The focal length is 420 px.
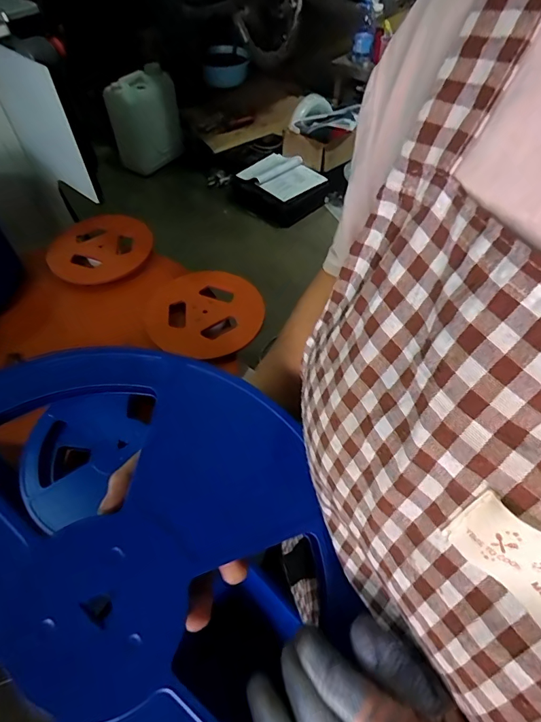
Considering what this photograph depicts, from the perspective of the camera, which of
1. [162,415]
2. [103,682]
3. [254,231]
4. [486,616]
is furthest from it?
[254,231]

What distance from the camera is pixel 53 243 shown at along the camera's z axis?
3.536 ft

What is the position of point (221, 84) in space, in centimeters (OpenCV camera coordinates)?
(-24.3, -138.4, 210.6)

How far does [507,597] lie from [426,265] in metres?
0.132

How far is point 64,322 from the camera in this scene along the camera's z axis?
94.5 centimetres

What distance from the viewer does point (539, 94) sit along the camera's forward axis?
0.146 meters

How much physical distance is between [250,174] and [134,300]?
1147 mm

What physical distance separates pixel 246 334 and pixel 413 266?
755 millimetres

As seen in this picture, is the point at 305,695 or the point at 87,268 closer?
the point at 305,695

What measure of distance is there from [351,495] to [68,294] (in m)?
0.952

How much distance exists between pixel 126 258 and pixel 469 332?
1052mm

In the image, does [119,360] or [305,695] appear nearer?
[305,695]

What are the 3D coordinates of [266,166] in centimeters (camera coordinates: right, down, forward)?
(-1.7, -89.1, 192.5)

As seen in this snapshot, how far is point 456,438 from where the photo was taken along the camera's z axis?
5.99 inches

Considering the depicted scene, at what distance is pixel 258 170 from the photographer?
1915 mm

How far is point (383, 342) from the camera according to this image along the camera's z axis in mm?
188

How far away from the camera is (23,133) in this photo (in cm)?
111.5

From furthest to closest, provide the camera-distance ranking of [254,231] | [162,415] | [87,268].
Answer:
[254,231] → [87,268] → [162,415]

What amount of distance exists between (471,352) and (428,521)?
0.072m

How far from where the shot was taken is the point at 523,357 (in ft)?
0.457

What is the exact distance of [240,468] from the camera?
0.950 ft

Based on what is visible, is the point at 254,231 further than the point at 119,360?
Yes

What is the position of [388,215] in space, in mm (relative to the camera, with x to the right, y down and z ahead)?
(55, -68, 197)
